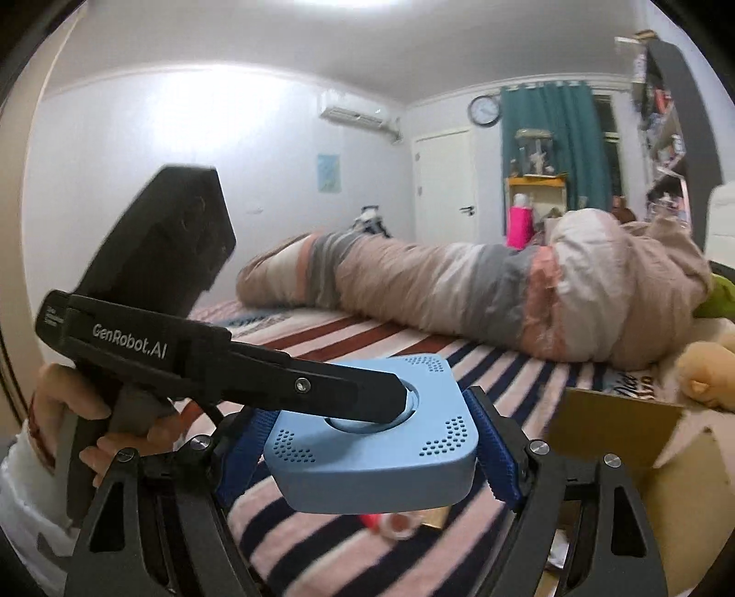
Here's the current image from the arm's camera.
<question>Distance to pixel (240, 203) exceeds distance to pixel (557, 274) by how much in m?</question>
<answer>1.6 m</answer>
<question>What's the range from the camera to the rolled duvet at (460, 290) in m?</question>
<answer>0.7 m</answer>
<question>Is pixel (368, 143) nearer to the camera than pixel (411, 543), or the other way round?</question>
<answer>Pixel (411, 543)</answer>
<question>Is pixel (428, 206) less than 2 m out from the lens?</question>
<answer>No</answer>
